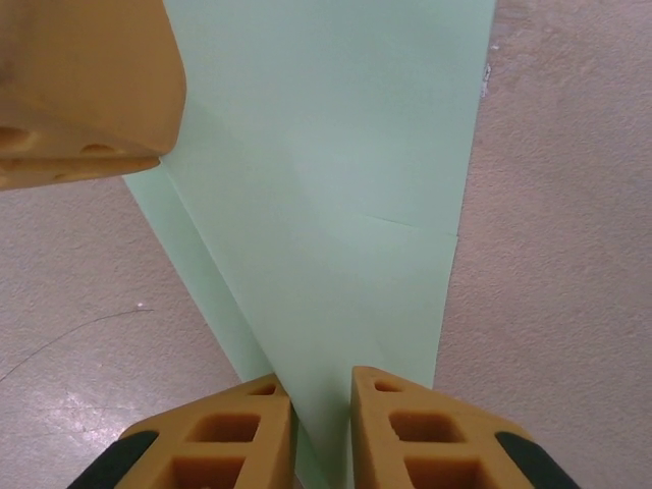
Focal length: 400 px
Distance between the spot at (236,187) and the spot at (593,184) please
A. 0.18 metres
B. 0.10 metres
B.
How far into the scene is the spot at (499,402), counting from the camera?
A. 0.35 metres
B. 0.19 metres
C. 0.11 metres
C.
How far back from the lens is the spot at (176,124)?
A. 0.07 metres
B. 0.03 metres
C. 0.04 metres
D. 0.02 metres
A.
